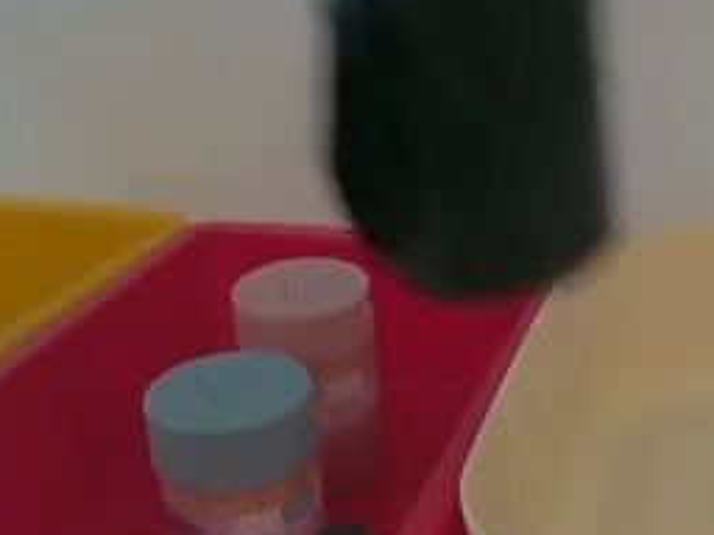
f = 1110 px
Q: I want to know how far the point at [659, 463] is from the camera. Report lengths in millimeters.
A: Around 428 millimeters
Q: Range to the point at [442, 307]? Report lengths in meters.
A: Around 0.477 meters
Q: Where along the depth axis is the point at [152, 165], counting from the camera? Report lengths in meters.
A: Around 0.615 meters
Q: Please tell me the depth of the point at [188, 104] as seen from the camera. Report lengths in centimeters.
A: Around 59.2 centimeters
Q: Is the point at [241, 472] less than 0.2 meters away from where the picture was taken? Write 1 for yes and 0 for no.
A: 0
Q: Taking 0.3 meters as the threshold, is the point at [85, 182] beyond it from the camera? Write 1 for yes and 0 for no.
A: 1
